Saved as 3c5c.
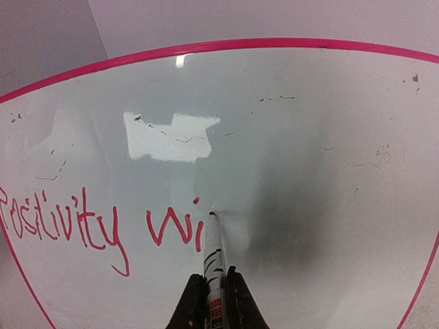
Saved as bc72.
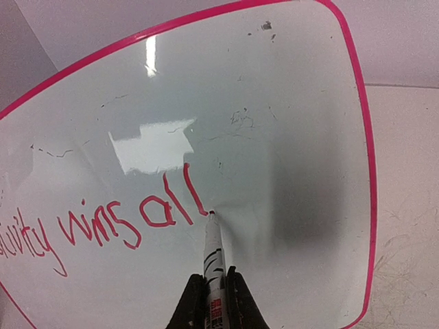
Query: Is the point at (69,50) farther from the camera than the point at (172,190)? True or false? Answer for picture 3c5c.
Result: True.
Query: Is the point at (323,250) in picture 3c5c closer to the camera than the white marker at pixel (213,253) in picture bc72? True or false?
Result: False.
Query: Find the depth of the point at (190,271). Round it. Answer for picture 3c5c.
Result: About 6 inches.
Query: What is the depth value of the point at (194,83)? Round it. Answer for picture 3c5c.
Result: About 5 inches.
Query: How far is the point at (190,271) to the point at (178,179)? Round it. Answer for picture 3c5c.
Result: About 3 inches.
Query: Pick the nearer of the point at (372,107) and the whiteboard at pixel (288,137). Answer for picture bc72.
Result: The whiteboard at pixel (288,137).
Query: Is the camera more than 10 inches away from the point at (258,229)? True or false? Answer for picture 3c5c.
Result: False.
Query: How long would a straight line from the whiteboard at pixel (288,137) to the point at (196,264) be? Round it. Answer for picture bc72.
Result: About 4 inches.
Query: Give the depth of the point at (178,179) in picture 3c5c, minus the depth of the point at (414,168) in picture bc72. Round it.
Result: -5 inches.
